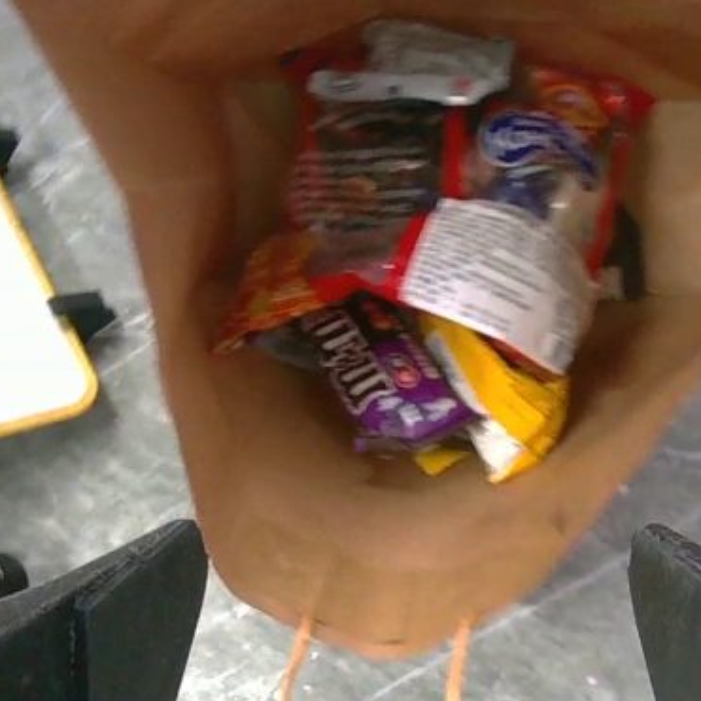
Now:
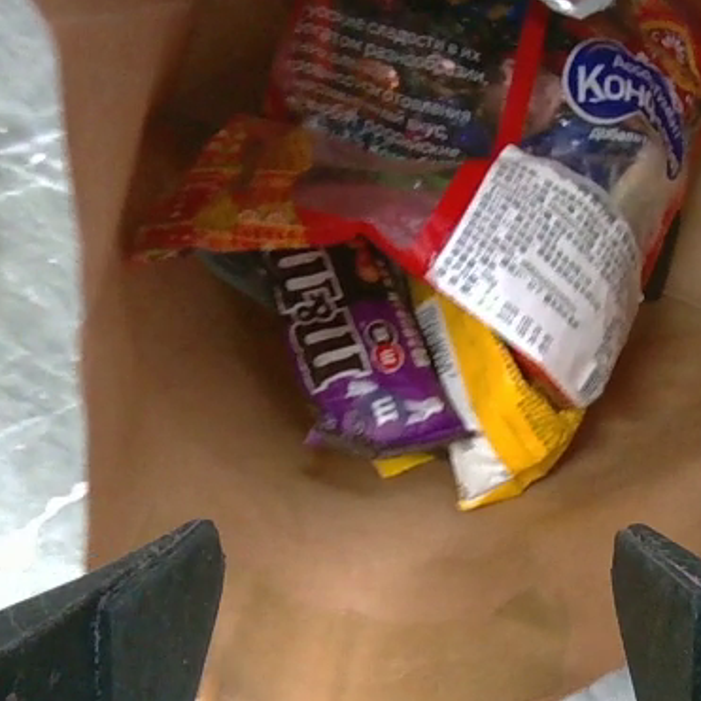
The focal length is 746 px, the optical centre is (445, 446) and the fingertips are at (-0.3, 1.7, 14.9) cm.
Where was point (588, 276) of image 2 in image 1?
[525, 270]
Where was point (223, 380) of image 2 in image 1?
[296, 428]
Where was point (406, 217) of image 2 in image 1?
[377, 262]
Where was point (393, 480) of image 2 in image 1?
[439, 476]
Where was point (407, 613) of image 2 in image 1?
[457, 561]
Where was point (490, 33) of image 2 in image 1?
[434, 133]
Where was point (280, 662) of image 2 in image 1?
[361, 605]
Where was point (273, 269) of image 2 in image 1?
[314, 339]
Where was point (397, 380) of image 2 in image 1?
[416, 391]
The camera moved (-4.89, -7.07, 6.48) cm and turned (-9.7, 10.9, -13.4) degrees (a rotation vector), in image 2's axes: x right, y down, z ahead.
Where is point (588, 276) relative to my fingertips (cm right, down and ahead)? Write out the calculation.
Same point in image 1: (525, 270)
Lens distortion: small
Corrected for the turn = (525, 270) rotated by (9.7, -10.9, 13.4) degrees = (440, 141)
Disparity in x = 440 - 588 = -148 px
Pixels from centre = 440 - 445 = -5 px
Depth = (focal length * move right - pixels from centre * move ahead) / disparity = (746 * (-4.89) - (-5) * 6.48) / (-148) = (-3647.94 - (-32.4)) / (-148) = -3615.54 / (-148) = 24.4 cm
Right of the camera = (x - centre x) * depth / focal length = (588 - 445) * 24.4 / 746 = 4.7 cm
Down from the camera = (y - centre y) * depth / focal length = (276 - 446) * 24.4 / 746 = -5.6 cm
From the fingertips = (right, down, depth) - fingertips = (4.7, -5.6, 24.4) - (-0.3, 1.7, 14.9) = (5.0, -7.3, 9.5) cm
Between the fingers? no
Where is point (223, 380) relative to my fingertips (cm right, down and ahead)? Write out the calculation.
Same point in image 1: (296, 428)
Lens distortion: small
Corrected for the turn = (296, 428) rotated by (9.7, -10.9, 13.4) degrees = (161, 241)
Disparity in y = 241 - 380 = -139 px
Pixels from centre = 241 - 446 = -205 px
Depth = (focal length * move down - pixels from centre * move ahead) / disparity = (746 * (-7.07) - (-205) * 6.48) / (-139) = (-5274.22 - (-1328.4)) / (-139) = -3945.82 / (-139) = 28.4 cm
Right of the camera = (x - centre x) * depth / focal length = (223 - 445) * 28.4 / 746 = -8.5 cm
Down from the camera = (y - centre y) * depth / focal length = (380 - 446) * 28.4 / 746 = -2.5 cm
From the fingertips = (right, down, depth) - fingertips = (-8.5, -2.5, 28.4) - (-0.3, 1.7, 14.9) = (-8.2, -4.2, 13.5) cm
Between the fingers? no
